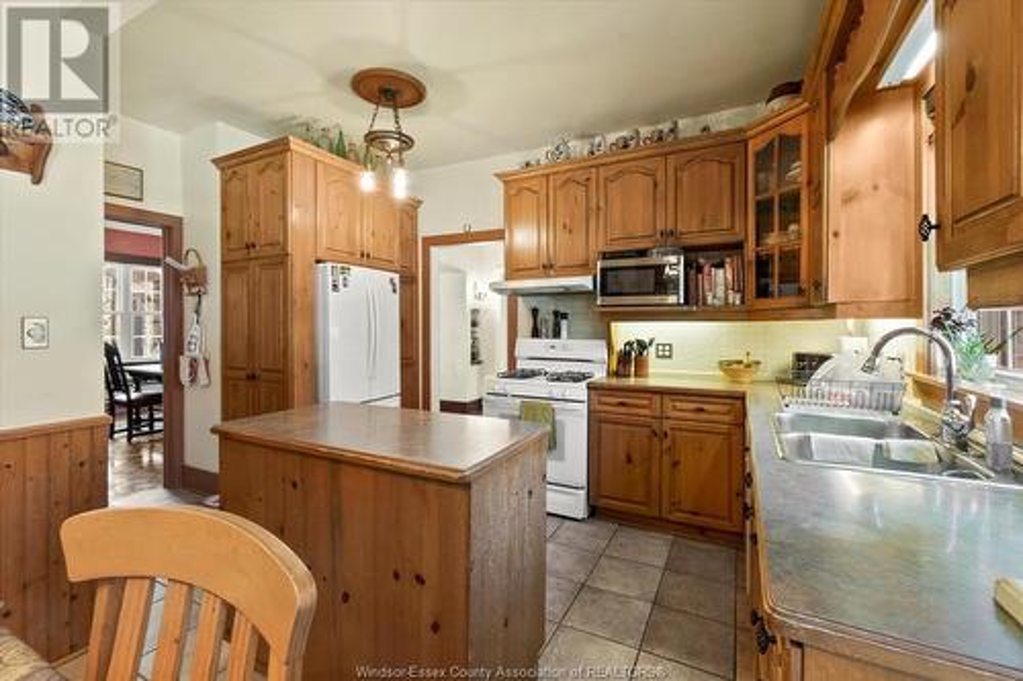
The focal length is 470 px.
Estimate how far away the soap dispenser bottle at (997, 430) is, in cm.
126.3
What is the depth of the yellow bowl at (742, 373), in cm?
311.7
